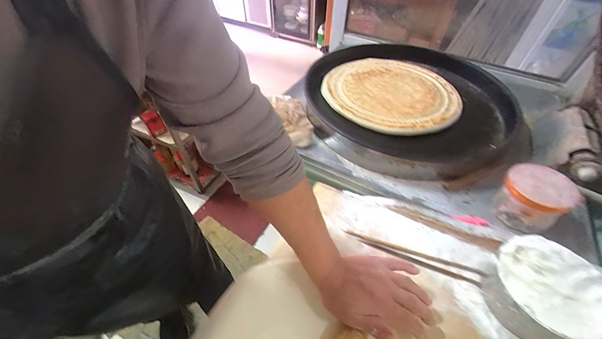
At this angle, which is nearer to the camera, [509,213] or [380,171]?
[509,213]

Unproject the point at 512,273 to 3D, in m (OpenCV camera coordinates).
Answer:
(0.299, 0.147, 0.361)

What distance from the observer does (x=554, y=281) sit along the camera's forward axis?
0.352 m

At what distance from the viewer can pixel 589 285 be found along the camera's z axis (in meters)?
0.335

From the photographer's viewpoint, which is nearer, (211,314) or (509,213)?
(211,314)

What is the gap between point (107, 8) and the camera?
0.173 metres

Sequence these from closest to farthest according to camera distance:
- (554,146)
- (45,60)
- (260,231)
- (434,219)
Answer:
1. (45,60)
2. (434,219)
3. (554,146)
4. (260,231)

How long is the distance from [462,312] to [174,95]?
483 mm

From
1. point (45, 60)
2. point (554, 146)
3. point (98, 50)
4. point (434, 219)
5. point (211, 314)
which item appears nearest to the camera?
point (45, 60)

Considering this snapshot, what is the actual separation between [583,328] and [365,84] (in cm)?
64.7

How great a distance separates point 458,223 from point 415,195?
99 mm

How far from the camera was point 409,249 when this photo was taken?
1.466 feet

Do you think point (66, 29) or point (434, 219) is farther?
point (434, 219)

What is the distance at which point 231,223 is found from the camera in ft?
4.613

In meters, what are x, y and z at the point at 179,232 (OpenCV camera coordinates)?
(-0.279, 0.145, 0.586)

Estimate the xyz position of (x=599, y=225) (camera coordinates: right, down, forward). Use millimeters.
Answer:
(622, 117, 532)

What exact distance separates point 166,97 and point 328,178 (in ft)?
1.356

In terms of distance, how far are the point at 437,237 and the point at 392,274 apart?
153mm

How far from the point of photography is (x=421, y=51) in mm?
830

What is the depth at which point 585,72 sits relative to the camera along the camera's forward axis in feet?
1.983

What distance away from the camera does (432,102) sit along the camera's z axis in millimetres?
684

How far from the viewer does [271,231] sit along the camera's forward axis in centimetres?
137.4

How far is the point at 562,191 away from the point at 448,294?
0.803 ft
